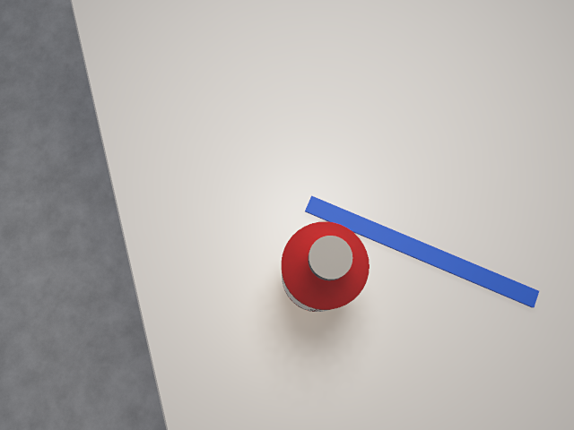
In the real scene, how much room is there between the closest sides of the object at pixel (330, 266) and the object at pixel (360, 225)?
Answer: 0.9 inches
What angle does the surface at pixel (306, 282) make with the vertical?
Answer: 35°
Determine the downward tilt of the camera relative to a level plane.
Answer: 78°
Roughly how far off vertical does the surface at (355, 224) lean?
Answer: 90°
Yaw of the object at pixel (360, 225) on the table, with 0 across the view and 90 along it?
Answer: 23°
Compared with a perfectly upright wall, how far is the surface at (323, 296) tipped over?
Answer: 35°
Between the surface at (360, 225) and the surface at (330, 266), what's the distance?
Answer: 6.5 inches
